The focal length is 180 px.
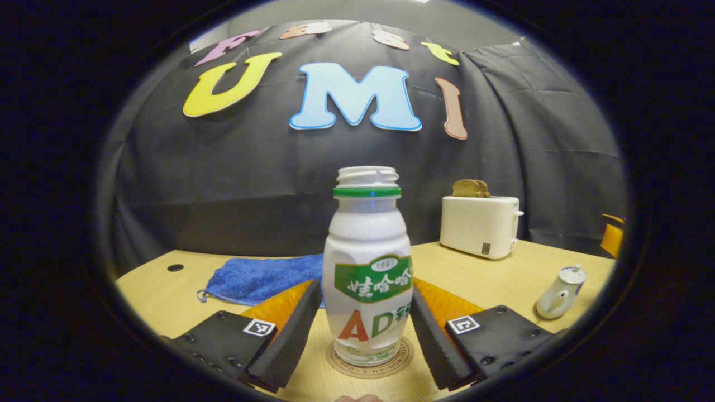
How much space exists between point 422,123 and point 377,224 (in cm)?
54.8

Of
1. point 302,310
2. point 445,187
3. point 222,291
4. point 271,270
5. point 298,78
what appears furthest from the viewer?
point 445,187

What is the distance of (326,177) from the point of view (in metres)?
0.453

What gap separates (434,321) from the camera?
0.073 m

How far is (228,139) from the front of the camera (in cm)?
36.5

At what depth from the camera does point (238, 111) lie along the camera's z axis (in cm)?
35.8

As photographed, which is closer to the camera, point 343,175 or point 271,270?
point 343,175

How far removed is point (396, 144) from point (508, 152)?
559 mm

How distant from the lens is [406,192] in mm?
513

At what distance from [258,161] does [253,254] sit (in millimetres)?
291

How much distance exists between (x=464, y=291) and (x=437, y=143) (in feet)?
1.634

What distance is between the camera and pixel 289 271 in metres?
0.302

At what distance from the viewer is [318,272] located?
305 mm

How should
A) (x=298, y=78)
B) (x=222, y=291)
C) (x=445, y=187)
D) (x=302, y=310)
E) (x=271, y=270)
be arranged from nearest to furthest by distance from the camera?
(x=302, y=310) < (x=222, y=291) < (x=271, y=270) < (x=298, y=78) < (x=445, y=187)

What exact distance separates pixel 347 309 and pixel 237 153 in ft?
1.600

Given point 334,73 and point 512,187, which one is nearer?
point 334,73

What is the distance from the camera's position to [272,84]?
0.373 meters

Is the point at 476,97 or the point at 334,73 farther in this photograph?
the point at 476,97

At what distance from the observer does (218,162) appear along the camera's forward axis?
0.365 m

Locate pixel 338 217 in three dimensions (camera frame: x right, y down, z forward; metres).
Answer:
(-0.013, 0.008, 0.102)

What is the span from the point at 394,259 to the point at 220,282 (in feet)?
1.033

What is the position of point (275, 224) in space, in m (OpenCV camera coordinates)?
(-0.224, 0.060, 0.433)

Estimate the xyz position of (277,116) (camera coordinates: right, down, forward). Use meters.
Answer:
(-0.227, -0.269, 0.397)
